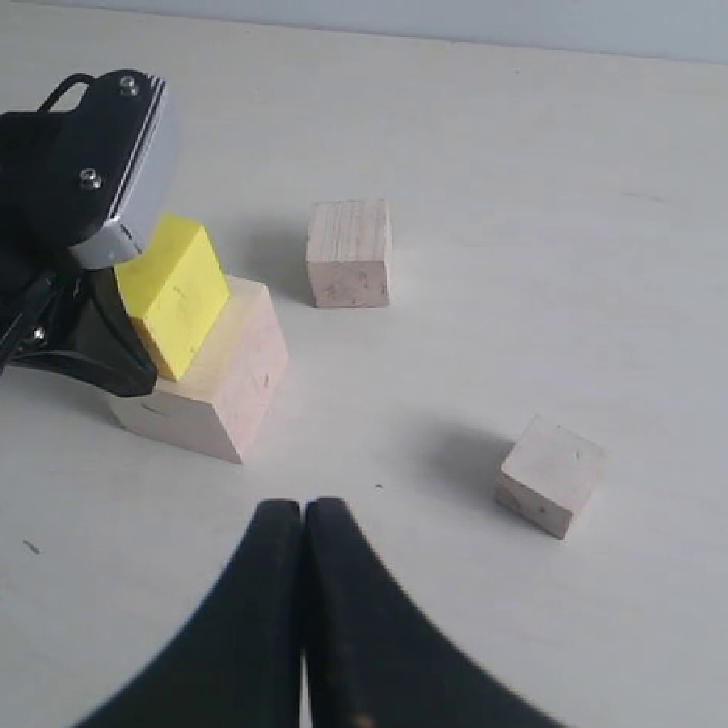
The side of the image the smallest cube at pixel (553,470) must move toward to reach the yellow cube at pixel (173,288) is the left.
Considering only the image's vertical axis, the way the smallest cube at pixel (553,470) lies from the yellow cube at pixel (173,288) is down.
